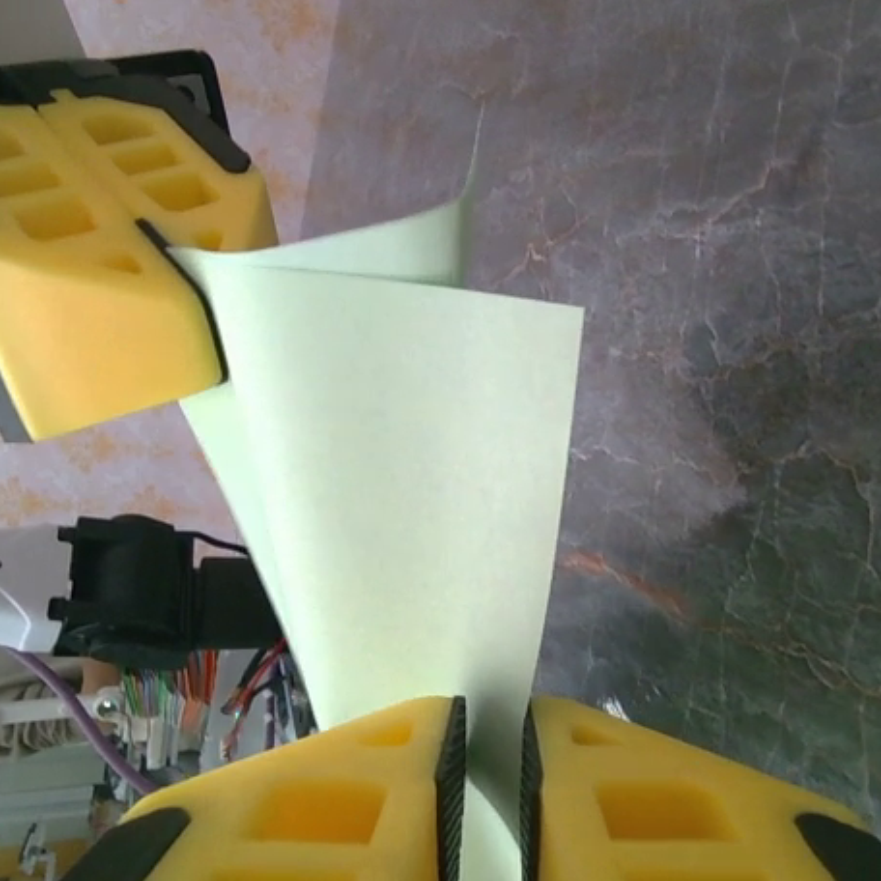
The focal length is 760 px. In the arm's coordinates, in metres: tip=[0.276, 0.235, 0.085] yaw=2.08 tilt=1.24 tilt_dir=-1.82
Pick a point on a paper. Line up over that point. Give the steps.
Paper: at (387, 427)
Spot straight below the gripper: (493, 729)
Offset right in the image ≈ 0.005 m, ignoring height (the point only appears left of the landing spot because of the viewpoint)
Offset up in the image ≈ 0.035 m
Image right, in the arm's axes = (cos(yaw), sin(yaw)) = (cos(2.08), sin(2.08)) = (-0.487, 0.873)
Image up, in the arm's axes = (-sin(yaw), cos(yaw)) = (-0.873, -0.487)
Move = offset right · image right + offset up · image up = 0.005 · (-0.487, 0.873) + 0.035 · (-0.873, -0.487) = (-0.033, -0.013) m
Target = tip + move = (0.276, 0.235) + (-0.033, -0.013) = (0.243, 0.222) m
Length of the move = √((-0.033)² + (-0.013)²) = 0.035 m
Lined up before the move (within 0.02 m)? 0.035 ≥ 0.02, so no
